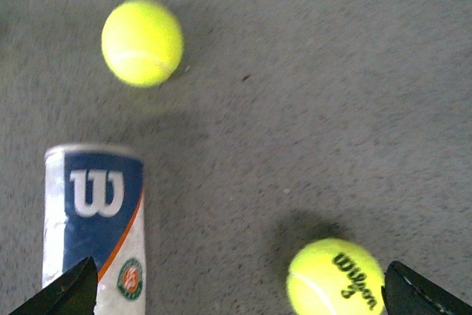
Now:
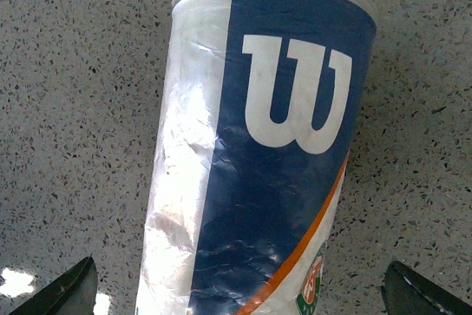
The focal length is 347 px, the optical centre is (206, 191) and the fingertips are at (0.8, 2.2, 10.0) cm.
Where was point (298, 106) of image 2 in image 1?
[97, 197]
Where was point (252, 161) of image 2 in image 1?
[80, 224]
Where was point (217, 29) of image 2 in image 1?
[60, 171]
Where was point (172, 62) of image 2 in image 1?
[46, 187]
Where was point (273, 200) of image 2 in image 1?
[93, 239]
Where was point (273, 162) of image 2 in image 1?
[89, 223]
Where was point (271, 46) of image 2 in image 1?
[81, 175]
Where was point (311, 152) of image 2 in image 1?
[108, 215]
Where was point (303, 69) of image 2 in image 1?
[97, 181]
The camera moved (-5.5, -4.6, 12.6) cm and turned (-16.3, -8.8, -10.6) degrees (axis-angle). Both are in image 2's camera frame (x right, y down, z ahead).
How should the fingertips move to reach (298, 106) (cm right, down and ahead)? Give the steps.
Match in image 1: (97, 197)
Lens distortion: small
Without the rotation = (97, 197) rotated by (16.3, 8.8, 10.6) degrees = (160, 82)
Parallax in x = 160 − 298 = -138 px
Pixels from centre = 160 − 206 = -46 px
Depth = (focal length × move right − pixels from centre × move ahead) / parallax = (347 × (-5.5) − (-46) × 12.6) / (-138) = (-1908.5 − (-579.6)) / (-138) = -1328.9 / (-138) = 9.6 cm
Right of the camera = (x − centre x) × depth / focal length = (298 − 206) × 9.6 / 347 = 2.5 cm
Down from the camera = (y − centre y) × depth / focal length = (106 − 191) × 9.6 / 347 = -2.4 cm
From the fingertips = (right, down, depth) − fingertips = (2.5, -2.4, 9.6) − (0.8, 2.2, 10.0) = (1.7, -4.6, -0.4) cm
Between the fingers? no
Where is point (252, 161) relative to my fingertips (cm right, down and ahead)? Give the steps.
Match in image 1: (80, 224)
Lens distortion: small
Without the rotation = (80, 224) rotated by (16.3, 8.8, 10.6) degrees = (141, 107)
Parallax in x = 141 − 252 = -111 px
Pixels from centre = 141 − 206 = -65 px
Depth = (focal length × move right − pixels from centre × move ahead) / parallax = (347 × (-5.5) − (-65) × 12.6) / (-111) = (-1908.5 − (-819)) / (-111) = -1089.5 / (-111) = 9.8 cm
Right of the camera = (x − centre x) × depth / focal length = (252 − 206) × 9.8 / 347 = 1.3 cm
Down from the camera = (y − centre y) × depth / focal length = (161 − 191) × 9.8 / 347 = -0.8 cm
From the fingertips = (right, down, depth) − fingertips = (1.3, -0.8, 9.8) − (0.8, 2.2, 10.0) = (0.5, -3.0, -0.2) cm
Between the fingers? no
